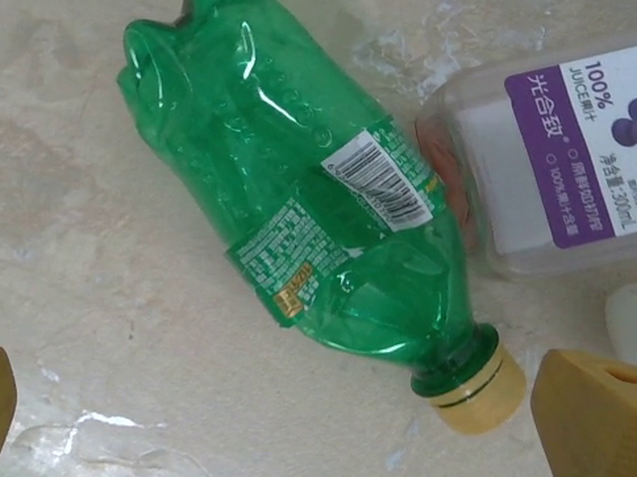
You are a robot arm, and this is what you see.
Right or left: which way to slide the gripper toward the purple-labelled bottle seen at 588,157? Right
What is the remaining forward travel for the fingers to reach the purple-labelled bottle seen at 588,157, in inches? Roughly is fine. Roughly 3 in
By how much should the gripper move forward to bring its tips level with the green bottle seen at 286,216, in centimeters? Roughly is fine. Roughly 6 cm
